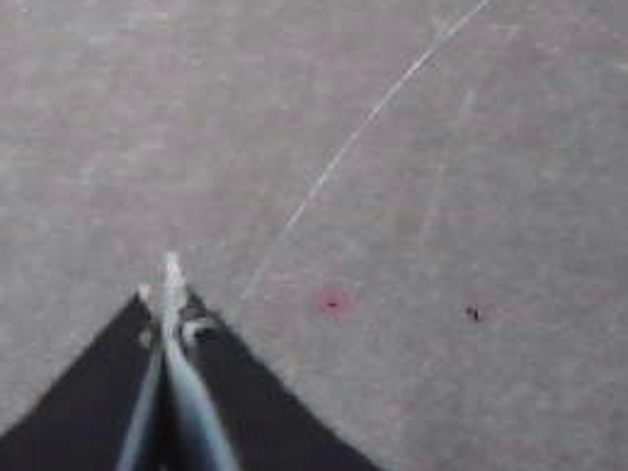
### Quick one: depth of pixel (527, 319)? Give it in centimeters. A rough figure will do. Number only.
30

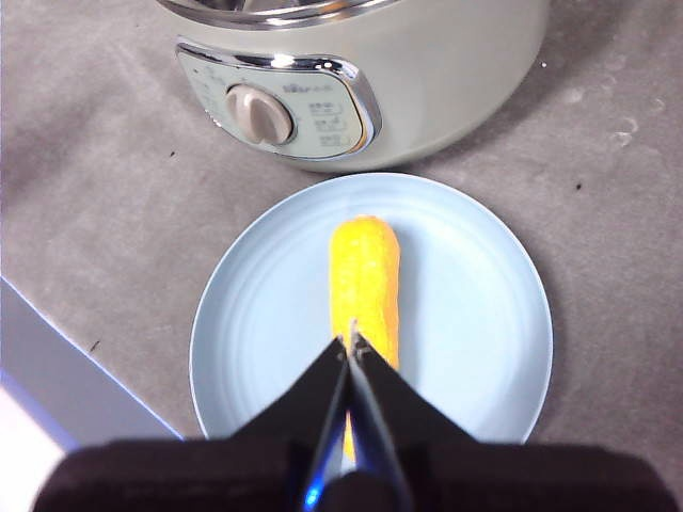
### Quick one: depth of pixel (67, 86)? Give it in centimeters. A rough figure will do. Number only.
46

